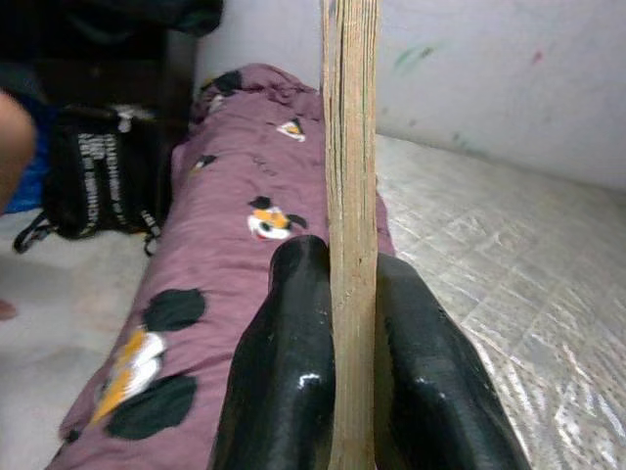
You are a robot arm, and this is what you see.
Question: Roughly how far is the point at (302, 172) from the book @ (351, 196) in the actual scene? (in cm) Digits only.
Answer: 91

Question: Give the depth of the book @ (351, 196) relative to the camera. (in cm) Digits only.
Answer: 8

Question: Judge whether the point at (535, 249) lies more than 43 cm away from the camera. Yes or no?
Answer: Yes

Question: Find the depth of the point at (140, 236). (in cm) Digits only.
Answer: 126

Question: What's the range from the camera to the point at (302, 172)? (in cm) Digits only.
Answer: 98

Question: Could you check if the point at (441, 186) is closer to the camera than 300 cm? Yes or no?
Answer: Yes

